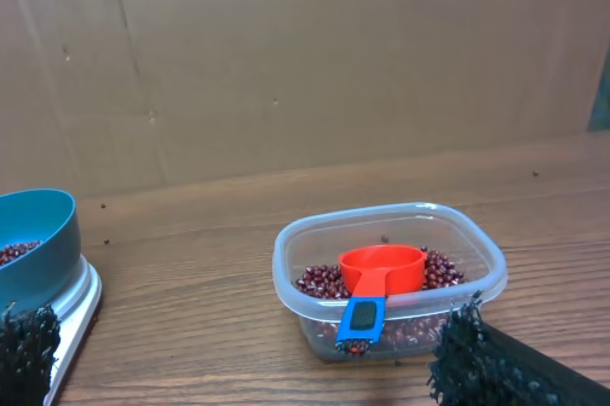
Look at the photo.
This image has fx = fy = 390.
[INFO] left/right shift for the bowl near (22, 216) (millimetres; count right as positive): -252
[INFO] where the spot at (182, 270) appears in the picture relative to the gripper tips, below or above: above
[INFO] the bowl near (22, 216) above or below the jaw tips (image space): above
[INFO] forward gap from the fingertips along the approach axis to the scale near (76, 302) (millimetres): 210
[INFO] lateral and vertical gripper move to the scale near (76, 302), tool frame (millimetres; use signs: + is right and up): -163, -175
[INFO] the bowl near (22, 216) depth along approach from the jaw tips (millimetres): 300
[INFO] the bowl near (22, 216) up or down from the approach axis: down
